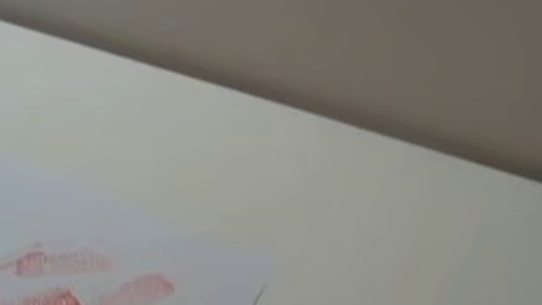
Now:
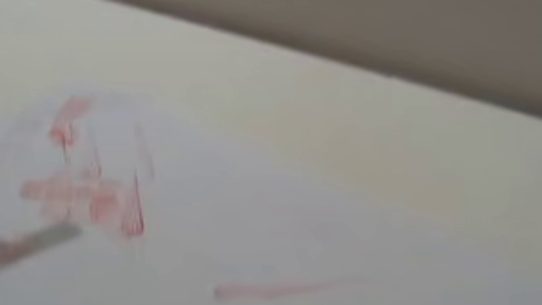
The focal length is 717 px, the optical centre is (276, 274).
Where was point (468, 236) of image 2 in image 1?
[81, 174]
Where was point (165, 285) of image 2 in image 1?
out of view
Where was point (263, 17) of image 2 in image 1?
out of view
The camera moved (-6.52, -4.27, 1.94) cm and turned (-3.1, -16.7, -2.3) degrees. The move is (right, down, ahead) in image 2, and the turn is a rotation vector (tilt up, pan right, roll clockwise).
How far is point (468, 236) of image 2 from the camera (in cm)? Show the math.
In image 1: (81, 174)
Lens distortion: small
Corrected for the turn = (81, 174) rotated by (3.1, 16.7, 2.3) degrees = (299, 135)
Parallax in x = 299 - 468 = -169 px
Pixels from centre = 299 - 276 = 23 px
Depth = (focal length · move right - pixels from centre · move ahead) / parallax = (717 · (-6.52) - 23 · 1.94) / (-169) = (-4674.84 - 44.62) / (-169) = -4719.46 / (-169) = 27.9 cm
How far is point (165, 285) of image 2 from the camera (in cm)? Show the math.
In image 1: out of view, so can't triangulate
Depth by eye ≈ 26.4 cm
